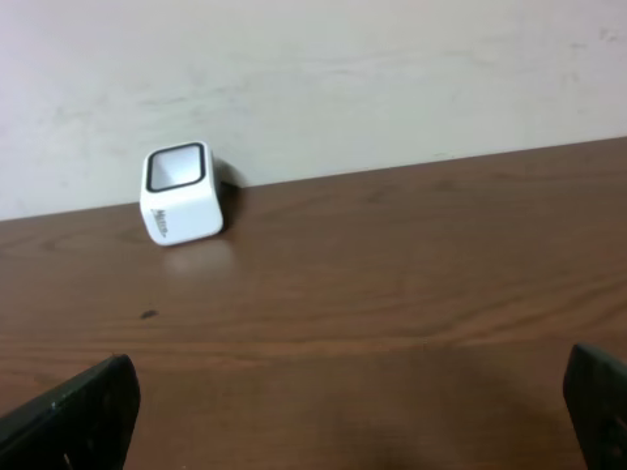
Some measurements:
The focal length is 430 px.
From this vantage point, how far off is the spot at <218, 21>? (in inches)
20.8 in
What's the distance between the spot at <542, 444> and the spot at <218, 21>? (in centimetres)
54.3 cm
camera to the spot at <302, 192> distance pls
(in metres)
0.586 m
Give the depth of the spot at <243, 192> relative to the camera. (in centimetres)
62.2 cm
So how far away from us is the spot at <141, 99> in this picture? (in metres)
0.588 m
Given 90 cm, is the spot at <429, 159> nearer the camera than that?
yep
